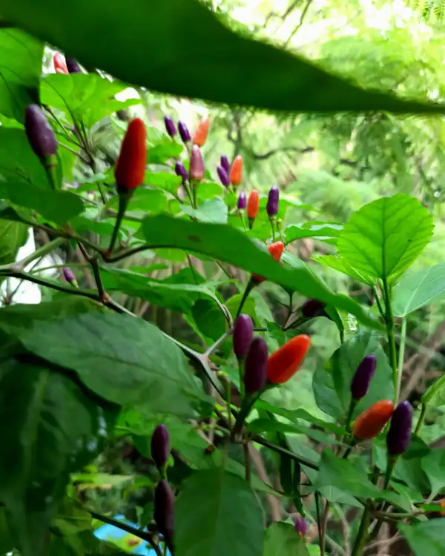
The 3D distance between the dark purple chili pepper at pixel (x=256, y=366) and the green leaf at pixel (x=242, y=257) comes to 4.8 cm.
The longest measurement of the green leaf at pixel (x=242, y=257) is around 7.4 cm.
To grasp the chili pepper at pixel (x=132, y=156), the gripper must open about 0.9 cm.
